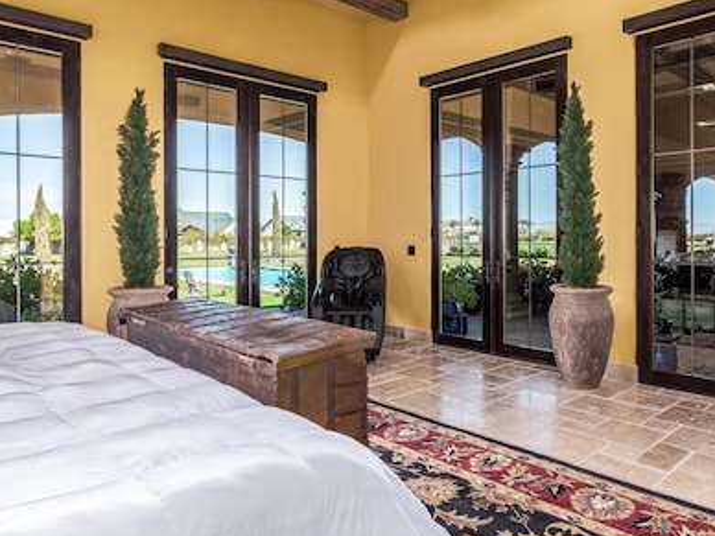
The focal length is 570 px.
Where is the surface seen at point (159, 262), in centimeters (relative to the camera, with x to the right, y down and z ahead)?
(-162, -6, 498)

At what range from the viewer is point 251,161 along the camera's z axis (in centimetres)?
589

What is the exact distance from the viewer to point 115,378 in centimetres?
173

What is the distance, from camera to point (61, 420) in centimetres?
137

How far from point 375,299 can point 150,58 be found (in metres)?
2.97

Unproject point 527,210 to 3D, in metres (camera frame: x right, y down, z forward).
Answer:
(1.62, -0.54, 5.19)

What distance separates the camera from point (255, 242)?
5.92 m

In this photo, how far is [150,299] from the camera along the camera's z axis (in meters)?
4.74

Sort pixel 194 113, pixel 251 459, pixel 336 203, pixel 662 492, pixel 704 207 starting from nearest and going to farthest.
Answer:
pixel 251 459
pixel 662 492
pixel 704 207
pixel 194 113
pixel 336 203

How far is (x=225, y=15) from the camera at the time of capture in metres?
5.64

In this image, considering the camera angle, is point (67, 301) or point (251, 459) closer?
point (251, 459)

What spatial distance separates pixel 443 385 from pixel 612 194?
2.08 m

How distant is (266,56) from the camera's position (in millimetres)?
5920

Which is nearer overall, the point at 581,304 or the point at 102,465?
the point at 102,465

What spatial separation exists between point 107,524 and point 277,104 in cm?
559

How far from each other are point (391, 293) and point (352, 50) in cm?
291

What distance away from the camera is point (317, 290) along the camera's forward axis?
576 cm

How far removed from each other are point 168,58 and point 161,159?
91cm

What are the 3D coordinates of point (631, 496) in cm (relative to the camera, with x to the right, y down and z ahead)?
(123, 102, 246)

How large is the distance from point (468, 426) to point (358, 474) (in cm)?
251

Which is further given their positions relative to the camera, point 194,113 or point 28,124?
point 194,113

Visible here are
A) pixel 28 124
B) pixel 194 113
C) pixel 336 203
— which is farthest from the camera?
pixel 336 203

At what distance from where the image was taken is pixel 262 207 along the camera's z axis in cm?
600
